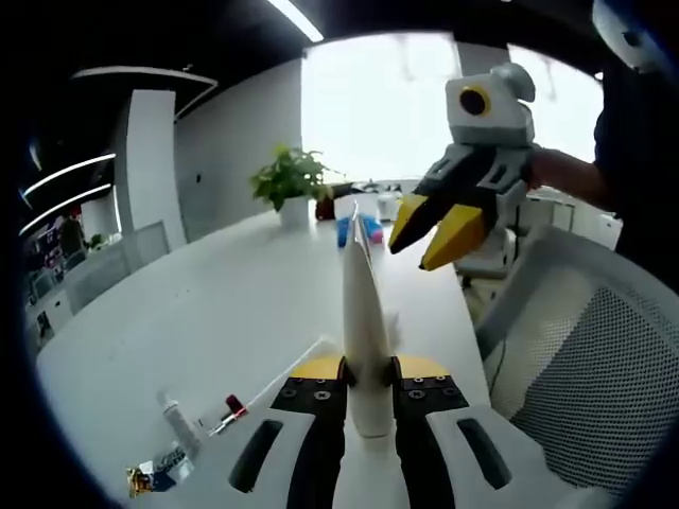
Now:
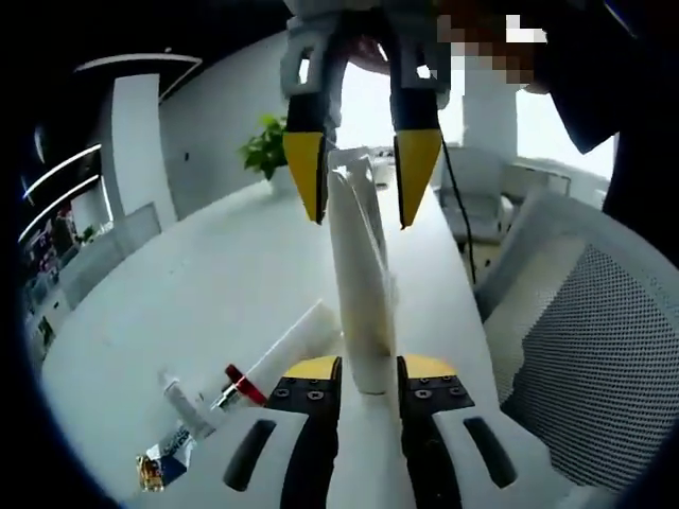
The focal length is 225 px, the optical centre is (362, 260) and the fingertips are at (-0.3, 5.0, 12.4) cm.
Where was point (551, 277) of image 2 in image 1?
[552, 311]
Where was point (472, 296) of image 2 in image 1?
[472, 330]
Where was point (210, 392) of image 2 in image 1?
[209, 419]
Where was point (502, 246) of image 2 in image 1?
[506, 281]
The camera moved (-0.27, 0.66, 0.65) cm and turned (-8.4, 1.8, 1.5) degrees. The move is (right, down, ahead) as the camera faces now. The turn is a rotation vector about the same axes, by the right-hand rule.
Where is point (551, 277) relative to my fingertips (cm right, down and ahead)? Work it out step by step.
In image 1: (552, 311)
Lens distortion: too large to triangulate
Depth ~ 18.2 cm
Right of the camera ~ 20.8 cm
Down from the camera ~ 1.8 cm
From the fingertips = (right, down, depth) - fingertips = (20.8, 1.8, 18.2) - (-0.3, 5.0, 12.4) = (21.1, -3.2, 5.8) cm
Would closing now pinch that exact spot? no
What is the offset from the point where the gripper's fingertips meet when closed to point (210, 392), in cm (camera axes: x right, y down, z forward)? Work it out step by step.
In image 1: (209, 419)
Lens distortion: too large to triangulate
Depth ~ 13.8 cm
Right of the camera ~ -13.3 cm
Down from the camera ~ 11.6 cm
From the fingertips = (right, down, depth) - fingertips = (-13.3, 11.6, 13.8) - (-0.3, 5.0, 12.4) = (-13.0, 6.6, 1.4) cm
Would closing now pinch that exact spot? no
